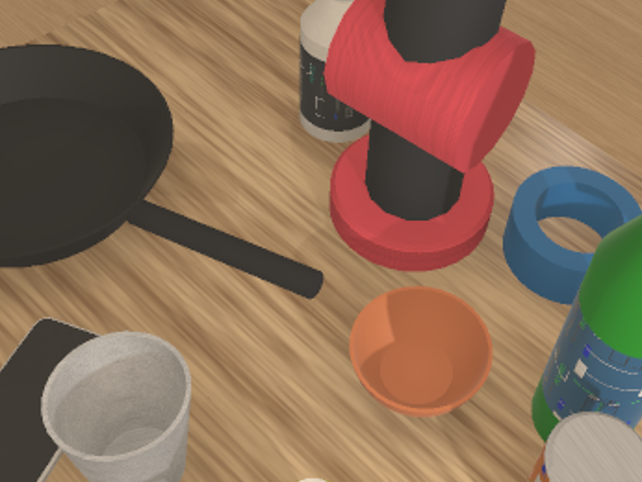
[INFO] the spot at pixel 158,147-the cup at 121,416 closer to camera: the cup at 121,416
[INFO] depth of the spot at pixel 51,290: 719 mm
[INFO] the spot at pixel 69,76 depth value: 832 mm
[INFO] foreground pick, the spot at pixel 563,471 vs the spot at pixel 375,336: the spot at pixel 563,471
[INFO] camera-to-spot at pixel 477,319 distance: 658 mm
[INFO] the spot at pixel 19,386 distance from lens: 660 mm
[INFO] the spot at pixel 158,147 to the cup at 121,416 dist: 248 mm
